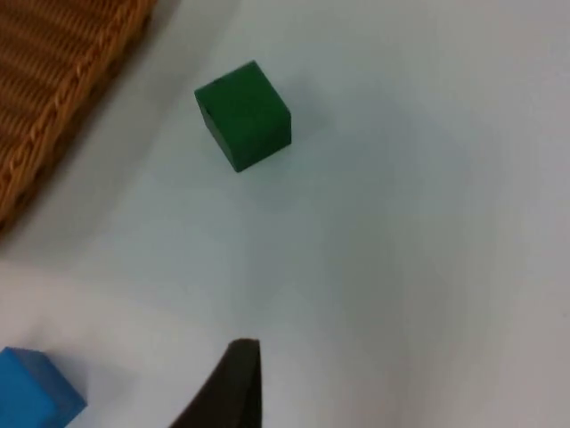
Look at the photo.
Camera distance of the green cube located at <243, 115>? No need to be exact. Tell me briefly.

Its depth is about 0.37 metres.

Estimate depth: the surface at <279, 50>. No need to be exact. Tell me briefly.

0.44 metres, roughly.

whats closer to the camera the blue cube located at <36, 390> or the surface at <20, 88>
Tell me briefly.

The blue cube located at <36, 390> is nearer the lens.

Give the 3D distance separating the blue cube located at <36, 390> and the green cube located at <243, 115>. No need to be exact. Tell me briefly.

Around 0.21 metres.

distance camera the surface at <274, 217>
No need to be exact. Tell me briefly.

I'd say 0.39 metres.

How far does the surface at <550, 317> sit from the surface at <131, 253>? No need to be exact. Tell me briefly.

That's roughly 0.29 metres.

